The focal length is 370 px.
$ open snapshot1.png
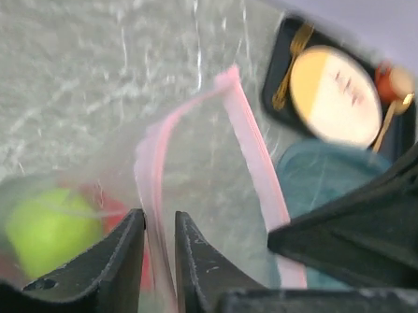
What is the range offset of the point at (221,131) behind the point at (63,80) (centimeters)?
That's about 8.5 cm.
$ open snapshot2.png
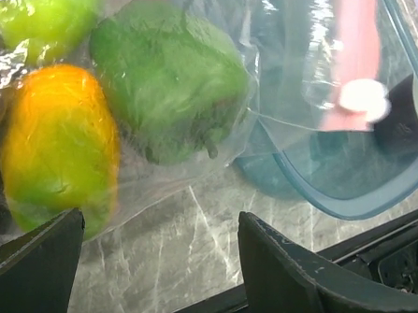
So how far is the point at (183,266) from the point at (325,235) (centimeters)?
Around 16.0 cm.
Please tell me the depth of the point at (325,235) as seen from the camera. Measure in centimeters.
It's about 35.5 cm away.
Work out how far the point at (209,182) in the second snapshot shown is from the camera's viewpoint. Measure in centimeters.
It's roughly 29.3 cm from the lens.
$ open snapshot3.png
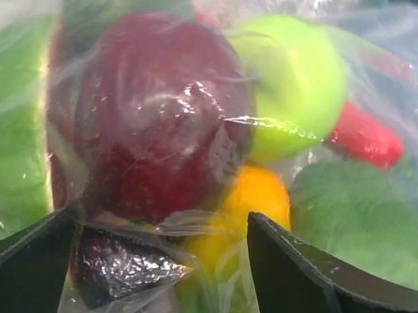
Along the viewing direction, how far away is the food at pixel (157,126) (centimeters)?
I'd say 13.4 cm.
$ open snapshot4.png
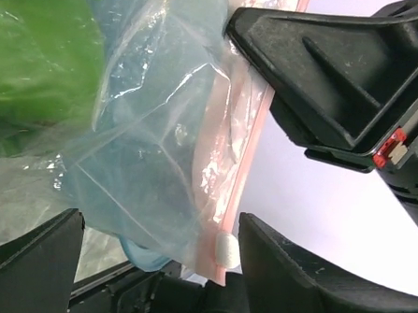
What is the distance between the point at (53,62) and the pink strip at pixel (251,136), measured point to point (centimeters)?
roughly 8.9 cm
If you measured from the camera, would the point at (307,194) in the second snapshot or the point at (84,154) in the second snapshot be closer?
The point at (84,154) in the second snapshot sits closer.
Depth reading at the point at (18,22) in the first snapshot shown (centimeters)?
49.5 cm, roughly.
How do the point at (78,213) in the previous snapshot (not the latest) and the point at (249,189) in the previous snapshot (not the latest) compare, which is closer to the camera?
The point at (78,213) in the previous snapshot (not the latest) sits closer.
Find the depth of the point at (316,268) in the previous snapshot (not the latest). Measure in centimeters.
I'd say 9.0 cm.
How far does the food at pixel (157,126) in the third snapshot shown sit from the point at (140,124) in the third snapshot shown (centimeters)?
Close to 0.6 cm.
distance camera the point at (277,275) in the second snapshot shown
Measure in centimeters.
Roughly 9.6 cm from the viewpoint.
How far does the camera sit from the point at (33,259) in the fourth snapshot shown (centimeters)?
Its depth is about 9.3 cm.
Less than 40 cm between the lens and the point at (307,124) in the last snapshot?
Yes
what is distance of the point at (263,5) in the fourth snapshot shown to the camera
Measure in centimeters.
It's about 16.8 cm away.
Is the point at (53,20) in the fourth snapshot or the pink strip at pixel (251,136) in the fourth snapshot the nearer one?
Looks like the point at (53,20) in the fourth snapshot.
